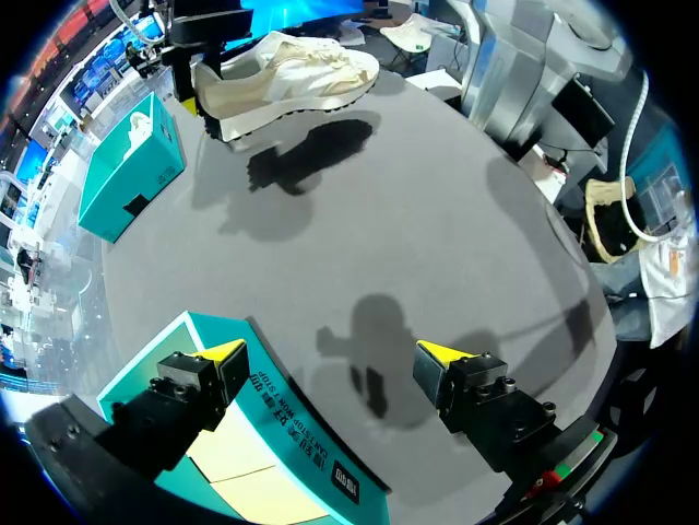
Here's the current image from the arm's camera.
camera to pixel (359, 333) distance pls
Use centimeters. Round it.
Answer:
31cm
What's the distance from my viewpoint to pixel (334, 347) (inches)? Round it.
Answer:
12in
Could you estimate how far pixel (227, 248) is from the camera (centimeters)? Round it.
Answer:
36cm
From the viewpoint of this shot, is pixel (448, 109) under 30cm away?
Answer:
no
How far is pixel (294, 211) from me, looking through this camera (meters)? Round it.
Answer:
0.37m
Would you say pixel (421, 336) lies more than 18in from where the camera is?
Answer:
no
